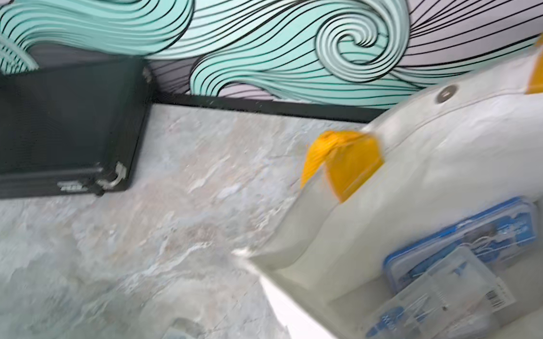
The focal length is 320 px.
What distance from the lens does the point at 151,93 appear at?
1.779ft

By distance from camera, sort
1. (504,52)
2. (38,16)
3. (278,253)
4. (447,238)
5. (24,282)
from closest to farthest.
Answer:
(278,253), (447,238), (504,52), (24,282), (38,16)

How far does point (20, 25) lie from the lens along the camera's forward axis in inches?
21.03

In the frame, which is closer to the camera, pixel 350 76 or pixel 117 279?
pixel 117 279

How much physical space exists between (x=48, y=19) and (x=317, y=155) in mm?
533

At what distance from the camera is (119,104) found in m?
0.47

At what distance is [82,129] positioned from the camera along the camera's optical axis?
458 millimetres

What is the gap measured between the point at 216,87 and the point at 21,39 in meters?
0.35

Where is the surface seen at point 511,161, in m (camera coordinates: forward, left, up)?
(0.264, -0.194, 0.005)

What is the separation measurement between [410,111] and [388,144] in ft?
0.07

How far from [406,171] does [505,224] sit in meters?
0.16

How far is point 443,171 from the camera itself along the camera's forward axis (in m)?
0.26

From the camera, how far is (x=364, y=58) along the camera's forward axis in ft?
1.40

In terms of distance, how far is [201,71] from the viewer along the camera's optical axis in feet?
1.70

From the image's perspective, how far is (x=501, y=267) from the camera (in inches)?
12.36

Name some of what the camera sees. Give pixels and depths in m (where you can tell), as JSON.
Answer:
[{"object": "clear case", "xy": [433, 299]}, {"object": "blue-rimmed case", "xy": [459, 239], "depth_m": 0.307}, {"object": "yellow handle", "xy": [344, 166], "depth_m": 0.186}]

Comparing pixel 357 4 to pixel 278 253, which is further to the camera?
pixel 357 4

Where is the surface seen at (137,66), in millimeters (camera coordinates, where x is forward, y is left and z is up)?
(511, 209, 149)
